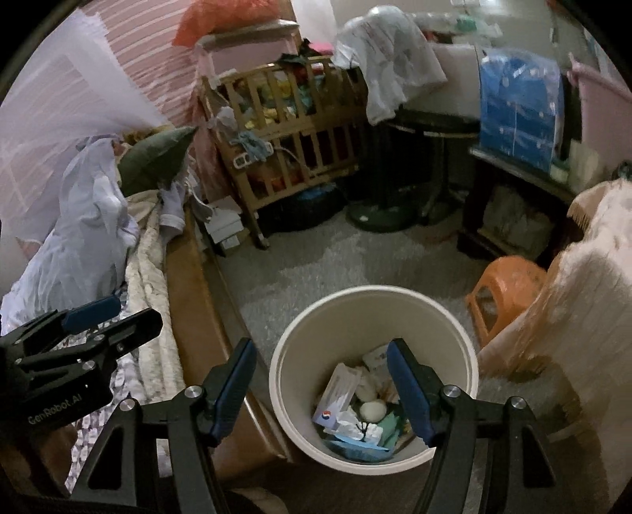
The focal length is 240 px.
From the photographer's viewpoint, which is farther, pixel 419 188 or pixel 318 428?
pixel 419 188

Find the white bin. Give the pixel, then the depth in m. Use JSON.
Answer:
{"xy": [373, 312], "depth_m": 0.393}

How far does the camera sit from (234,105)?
74.1cm

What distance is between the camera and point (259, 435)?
0.561 feet

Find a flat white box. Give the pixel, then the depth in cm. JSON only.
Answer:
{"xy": [336, 395], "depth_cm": 40.3}

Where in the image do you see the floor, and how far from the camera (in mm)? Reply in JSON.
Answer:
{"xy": [316, 261], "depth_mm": 1034}

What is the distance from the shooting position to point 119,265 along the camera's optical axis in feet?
1.109

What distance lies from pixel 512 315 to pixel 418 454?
491mm

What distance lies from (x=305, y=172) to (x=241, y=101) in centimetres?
45.7

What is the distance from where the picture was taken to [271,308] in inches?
35.05

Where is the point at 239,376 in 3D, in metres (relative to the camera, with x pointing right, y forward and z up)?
(-0.033, 0.093, -0.041)

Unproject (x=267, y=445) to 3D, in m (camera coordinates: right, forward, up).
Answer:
(-0.042, 0.165, -0.137)

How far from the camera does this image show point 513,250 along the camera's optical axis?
650 millimetres

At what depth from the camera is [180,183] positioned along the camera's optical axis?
49.9 cm

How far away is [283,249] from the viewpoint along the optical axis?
3.741 feet

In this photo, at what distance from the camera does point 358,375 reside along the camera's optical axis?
1.426 feet

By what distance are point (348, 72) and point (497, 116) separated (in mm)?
733

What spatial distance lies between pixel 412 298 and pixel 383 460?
268 millimetres

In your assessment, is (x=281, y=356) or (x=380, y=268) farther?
(x=380, y=268)

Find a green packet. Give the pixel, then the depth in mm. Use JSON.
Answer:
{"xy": [389, 425], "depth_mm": 379}
